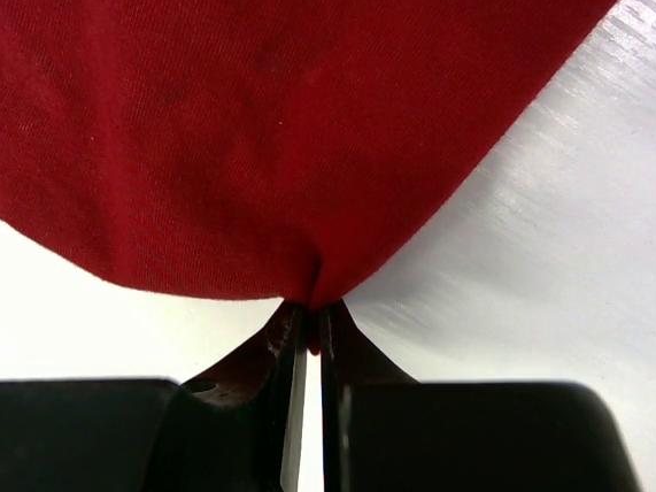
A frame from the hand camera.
- In this picture, how far from the camera is the spot at (238, 14)?
- The camera depth at the spot at (238, 14) is 0.097 metres.
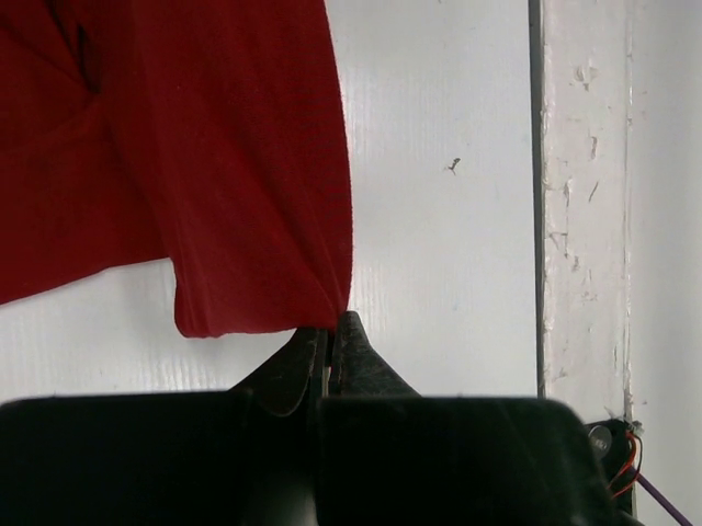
- In this picture, how far from the camera is the spot at (579, 363)?
- The camera depth at the spot at (579, 363) is 0.365 metres.
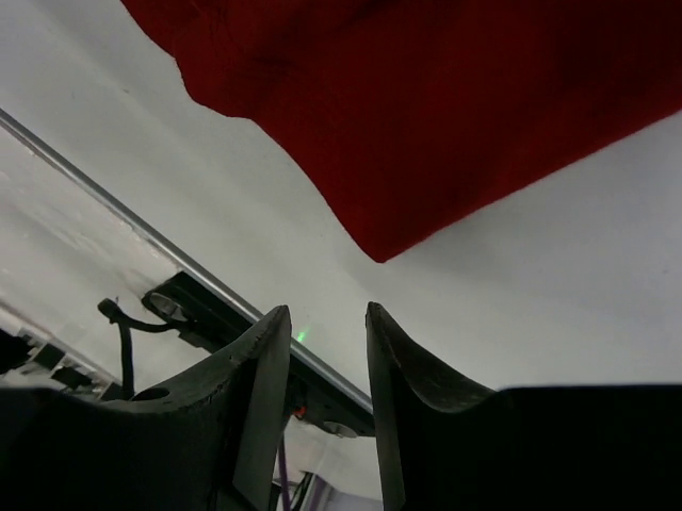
- In this picture, how far from the camera is the spot at (517, 307)?
- The camera depth at the spot at (517, 307) is 0.166 metres.
